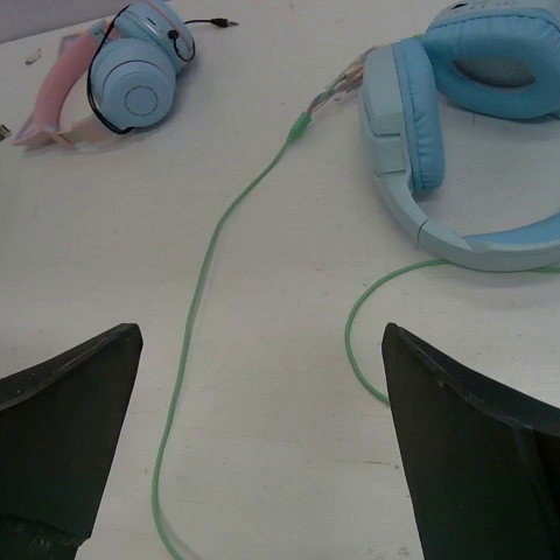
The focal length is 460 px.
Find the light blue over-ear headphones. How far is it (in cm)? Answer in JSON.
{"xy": [134, 69], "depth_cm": 43.7}
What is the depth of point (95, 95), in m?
0.458
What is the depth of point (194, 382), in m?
0.363
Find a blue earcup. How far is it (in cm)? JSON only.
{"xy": [412, 63], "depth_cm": 30.7}
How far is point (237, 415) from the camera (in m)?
0.341
